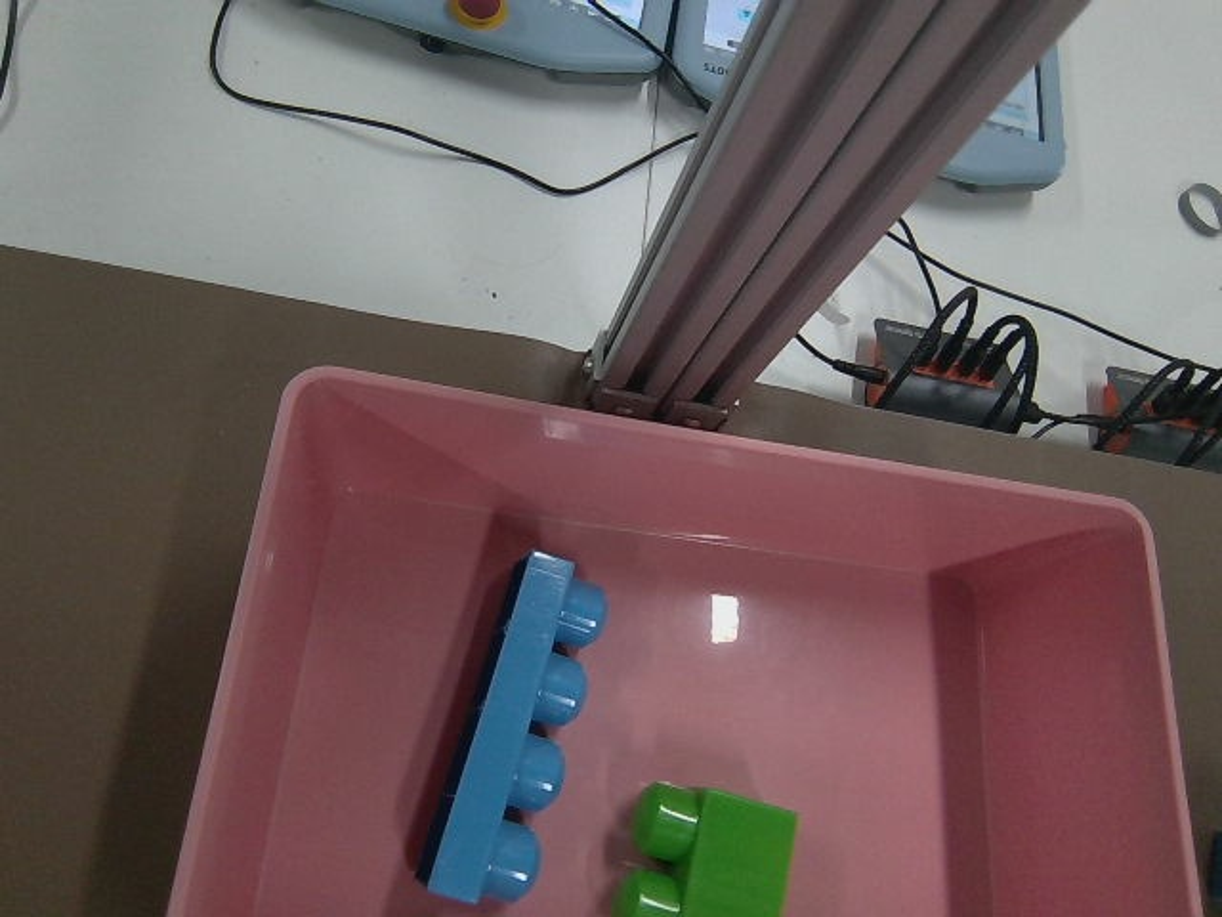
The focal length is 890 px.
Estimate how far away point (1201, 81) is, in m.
0.777
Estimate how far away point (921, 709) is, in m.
0.406
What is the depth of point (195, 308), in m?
0.395
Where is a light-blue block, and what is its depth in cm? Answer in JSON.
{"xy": [485, 858], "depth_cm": 31.6}
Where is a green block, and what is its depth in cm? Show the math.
Location: (722, 841)
Opposite edges: (639, 849), (787, 868)
Size in the image = √((787 − 639)² + (868 − 849)²) = 149 px
True size ≈ 5.6 cm
Distance from the camera = focal length × true size / size in the image = 890 × 5.6 / 149 = 33.4 cm
